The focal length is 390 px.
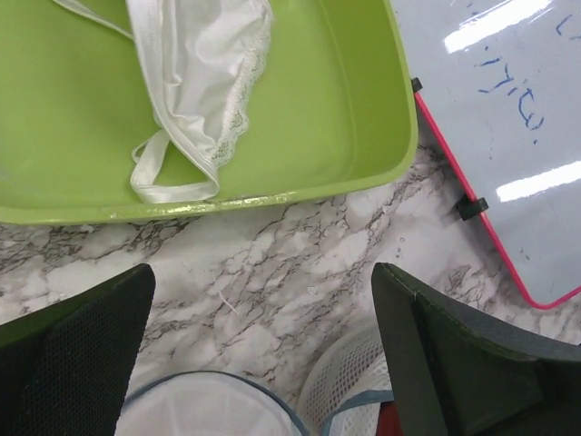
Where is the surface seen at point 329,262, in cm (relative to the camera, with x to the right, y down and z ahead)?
(3.6, 4.1, 36.9)

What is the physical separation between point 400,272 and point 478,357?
59 mm

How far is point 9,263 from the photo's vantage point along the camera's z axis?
0.846 ft

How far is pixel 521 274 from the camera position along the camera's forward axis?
1.450 feet

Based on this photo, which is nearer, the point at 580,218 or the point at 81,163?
the point at 81,163

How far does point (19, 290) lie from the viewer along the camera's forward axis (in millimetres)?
257

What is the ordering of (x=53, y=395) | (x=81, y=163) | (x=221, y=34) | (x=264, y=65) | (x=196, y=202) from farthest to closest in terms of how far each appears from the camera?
(x=264, y=65) > (x=221, y=34) > (x=81, y=163) > (x=196, y=202) > (x=53, y=395)

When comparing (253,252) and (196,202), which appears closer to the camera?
(196,202)

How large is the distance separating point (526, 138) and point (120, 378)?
45.7 cm

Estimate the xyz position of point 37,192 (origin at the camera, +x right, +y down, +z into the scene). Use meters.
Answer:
(-0.178, -0.018, 0.270)

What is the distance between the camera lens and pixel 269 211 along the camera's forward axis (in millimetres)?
353

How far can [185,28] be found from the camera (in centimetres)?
28.1

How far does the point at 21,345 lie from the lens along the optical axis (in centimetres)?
7.1

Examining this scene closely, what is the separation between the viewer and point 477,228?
46.9cm

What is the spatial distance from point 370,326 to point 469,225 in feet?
0.64

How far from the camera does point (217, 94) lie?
0.32m

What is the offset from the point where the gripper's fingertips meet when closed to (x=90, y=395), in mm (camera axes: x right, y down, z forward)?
(-39, 24, -53)

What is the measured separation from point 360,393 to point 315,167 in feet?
0.69

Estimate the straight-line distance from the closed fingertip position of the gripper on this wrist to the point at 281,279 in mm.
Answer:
198

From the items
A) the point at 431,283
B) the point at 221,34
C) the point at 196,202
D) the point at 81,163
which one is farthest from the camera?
the point at 431,283

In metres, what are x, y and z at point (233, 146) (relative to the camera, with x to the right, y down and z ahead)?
(-0.048, -0.060, 0.330)

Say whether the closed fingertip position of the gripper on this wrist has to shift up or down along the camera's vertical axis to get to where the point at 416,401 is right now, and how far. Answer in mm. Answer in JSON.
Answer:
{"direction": "down", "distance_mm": 29}

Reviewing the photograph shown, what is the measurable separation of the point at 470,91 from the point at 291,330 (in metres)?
0.31

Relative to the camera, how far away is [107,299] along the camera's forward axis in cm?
10.5

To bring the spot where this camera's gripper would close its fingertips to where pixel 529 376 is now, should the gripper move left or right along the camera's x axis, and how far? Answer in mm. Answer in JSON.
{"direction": "right", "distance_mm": 46}

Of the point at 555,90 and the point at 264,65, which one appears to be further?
the point at 555,90
